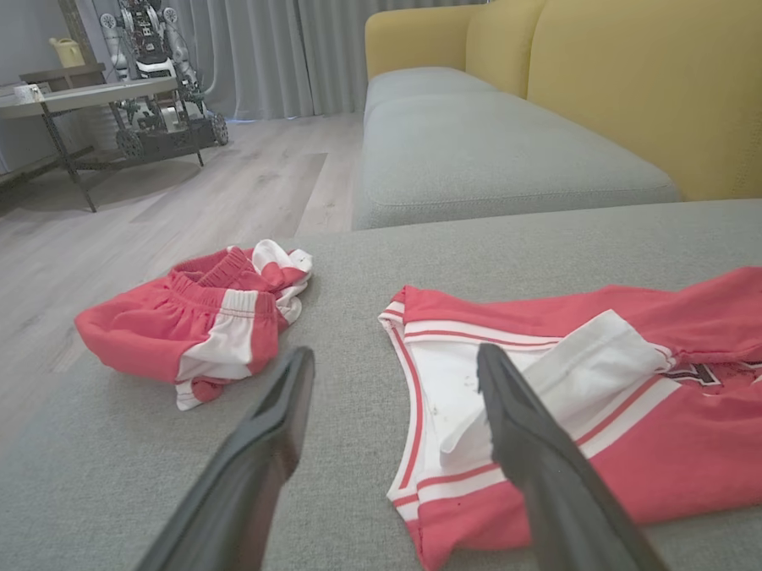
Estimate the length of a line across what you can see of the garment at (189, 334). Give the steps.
Real size ~ 16.4 cm
Opposite edges: (119, 369), (308, 276)
Size in pixels = sqrt((308 - 119)**2 + (369 - 276)**2) = 211 px
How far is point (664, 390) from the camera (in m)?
0.229
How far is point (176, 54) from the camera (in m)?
2.433
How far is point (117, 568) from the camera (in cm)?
20.5
